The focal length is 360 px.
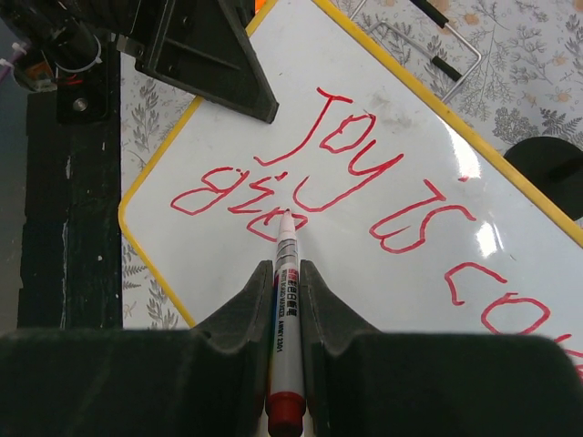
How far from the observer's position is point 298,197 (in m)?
0.214

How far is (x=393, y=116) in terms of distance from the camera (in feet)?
0.629

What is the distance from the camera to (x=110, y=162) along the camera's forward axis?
0.464 m

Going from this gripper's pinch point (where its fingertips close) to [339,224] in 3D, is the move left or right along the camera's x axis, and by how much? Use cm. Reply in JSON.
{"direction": "right", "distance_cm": 2.9}

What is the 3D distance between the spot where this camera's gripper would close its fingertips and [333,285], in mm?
66

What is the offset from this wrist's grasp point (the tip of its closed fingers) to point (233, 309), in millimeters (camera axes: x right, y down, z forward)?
(-14, 3, -56)

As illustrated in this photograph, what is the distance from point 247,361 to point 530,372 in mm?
40

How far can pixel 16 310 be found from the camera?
41.7 centimetres

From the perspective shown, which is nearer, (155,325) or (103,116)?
(155,325)

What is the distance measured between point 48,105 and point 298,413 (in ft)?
1.859

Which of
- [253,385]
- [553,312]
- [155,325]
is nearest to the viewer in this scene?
[253,385]

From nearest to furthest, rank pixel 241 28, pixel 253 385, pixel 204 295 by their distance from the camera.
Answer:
pixel 253 385
pixel 241 28
pixel 204 295

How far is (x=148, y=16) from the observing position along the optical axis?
0.219 m

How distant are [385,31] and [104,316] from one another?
1.731 ft

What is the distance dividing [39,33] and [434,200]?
1.512 feet

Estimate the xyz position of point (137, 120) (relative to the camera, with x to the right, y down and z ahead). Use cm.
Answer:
(-20.7, -13.6, 47.6)

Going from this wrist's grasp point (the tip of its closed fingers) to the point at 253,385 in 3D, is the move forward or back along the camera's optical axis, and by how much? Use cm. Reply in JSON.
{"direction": "back", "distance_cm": 8.4}

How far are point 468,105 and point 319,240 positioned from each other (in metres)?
0.382

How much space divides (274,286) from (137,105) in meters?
0.446

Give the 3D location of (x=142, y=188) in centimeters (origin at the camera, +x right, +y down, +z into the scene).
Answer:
(-10.9, -2.5, 26.0)

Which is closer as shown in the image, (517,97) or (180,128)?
(180,128)

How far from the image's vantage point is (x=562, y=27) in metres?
0.502

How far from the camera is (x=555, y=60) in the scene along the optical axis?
1.603 ft

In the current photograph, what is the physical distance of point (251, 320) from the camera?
0.280ft

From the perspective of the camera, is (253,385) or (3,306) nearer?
(253,385)

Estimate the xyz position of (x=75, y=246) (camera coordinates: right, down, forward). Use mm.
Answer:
(-266, 29, 436)

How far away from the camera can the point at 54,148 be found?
0.469 meters
